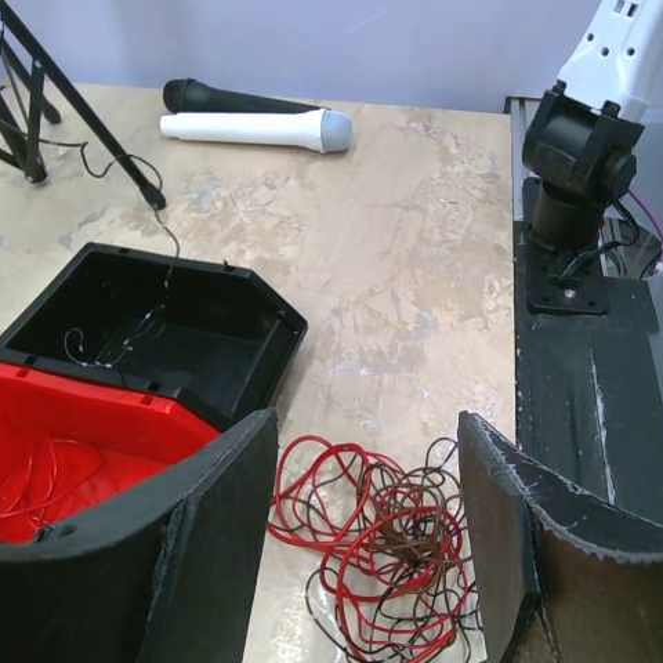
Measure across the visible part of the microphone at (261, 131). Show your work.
Physical span ≈ 23.9 cm
Opposite edges: (160, 131), (352, 131)
Span in pixels = 352 - 160 = 192 px
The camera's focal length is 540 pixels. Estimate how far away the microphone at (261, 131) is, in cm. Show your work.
Distance = focal length · physical span / span in pixels = 540 · 23.9 / 192 = 67.2 cm
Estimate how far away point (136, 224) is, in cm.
56.0
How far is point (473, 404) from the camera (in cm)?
42.3
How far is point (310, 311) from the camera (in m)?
0.48
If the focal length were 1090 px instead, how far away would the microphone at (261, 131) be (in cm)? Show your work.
Distance = focal length · physical span / span in pixels = 1090 · 23.9 / 192 = 135.7 cm
